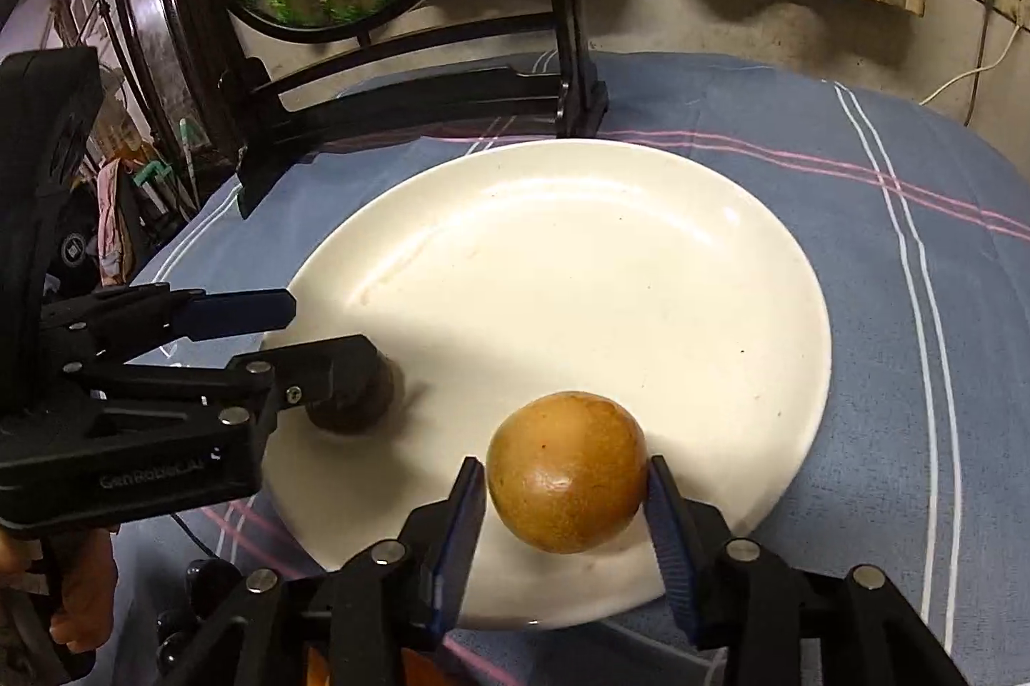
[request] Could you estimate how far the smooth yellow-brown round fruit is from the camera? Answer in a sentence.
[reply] The camera sees the smooth yellow-brown round fruit at a depth of 0.106 metres.
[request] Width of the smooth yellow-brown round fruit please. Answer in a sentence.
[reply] The true width of the smooth yellow-brown round fruit is 0.044 metres.
